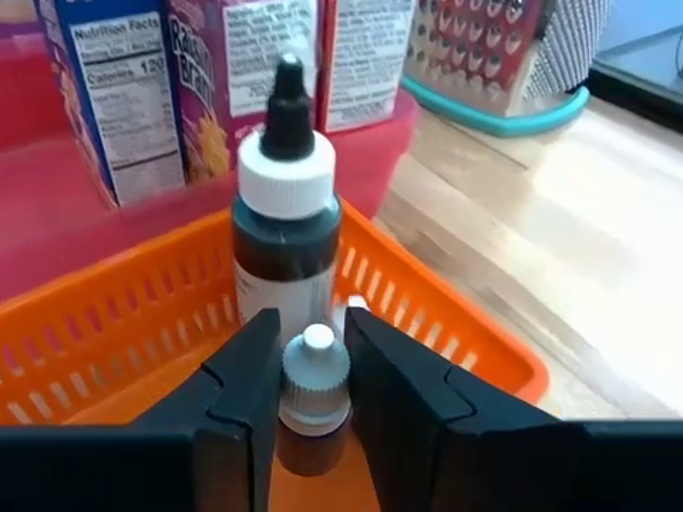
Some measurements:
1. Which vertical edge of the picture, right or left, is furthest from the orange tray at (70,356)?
Right.
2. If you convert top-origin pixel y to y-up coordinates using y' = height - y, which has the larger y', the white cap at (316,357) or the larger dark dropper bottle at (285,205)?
The larger dark dropper bottle.
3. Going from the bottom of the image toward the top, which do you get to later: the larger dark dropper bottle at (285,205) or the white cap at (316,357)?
The larger dark dropper bottle.
